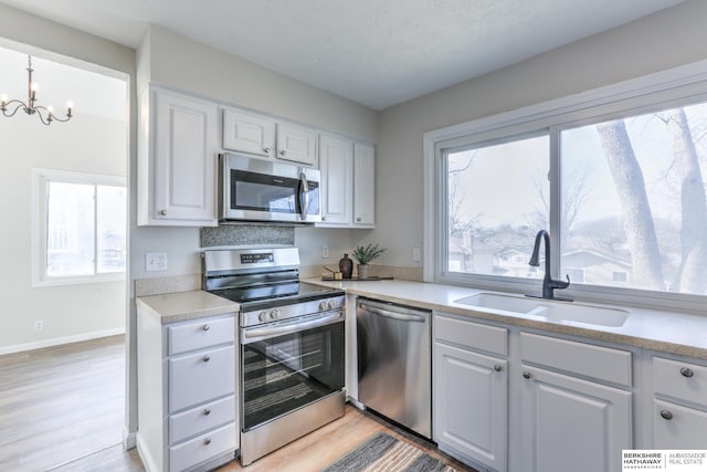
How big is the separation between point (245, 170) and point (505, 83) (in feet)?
6.20

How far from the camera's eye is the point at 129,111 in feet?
6.63

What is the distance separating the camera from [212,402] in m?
1.71

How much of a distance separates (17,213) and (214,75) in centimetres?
328

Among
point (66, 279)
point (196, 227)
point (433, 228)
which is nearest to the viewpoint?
point (196, 227)

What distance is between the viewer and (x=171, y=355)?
1.58 m

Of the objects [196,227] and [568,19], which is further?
[196,227]

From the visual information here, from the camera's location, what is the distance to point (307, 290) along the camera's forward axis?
2254mm

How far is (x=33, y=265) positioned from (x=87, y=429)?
99.8 inches

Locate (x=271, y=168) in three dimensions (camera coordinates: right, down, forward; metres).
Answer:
(-0.57, -0.47, 2.26)

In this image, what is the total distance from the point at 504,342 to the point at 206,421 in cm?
159

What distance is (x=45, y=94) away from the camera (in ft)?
10.8

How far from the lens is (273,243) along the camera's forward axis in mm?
2637

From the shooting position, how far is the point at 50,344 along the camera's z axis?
3729mm

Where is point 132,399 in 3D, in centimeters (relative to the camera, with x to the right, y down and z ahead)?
(-137, 101, 201)

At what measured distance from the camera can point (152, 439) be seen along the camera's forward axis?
1.72m

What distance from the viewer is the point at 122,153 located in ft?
13.9

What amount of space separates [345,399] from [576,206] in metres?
2.03

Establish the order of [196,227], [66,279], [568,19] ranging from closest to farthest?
[568,19] < [196,227] < [66,279]

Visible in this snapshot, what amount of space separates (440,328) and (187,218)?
1.64 metres

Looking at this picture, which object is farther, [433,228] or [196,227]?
[433,228]

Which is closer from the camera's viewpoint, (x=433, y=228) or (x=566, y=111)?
(x=566, y=111)

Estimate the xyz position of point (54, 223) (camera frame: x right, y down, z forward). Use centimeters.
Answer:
(-356, -14, 386)
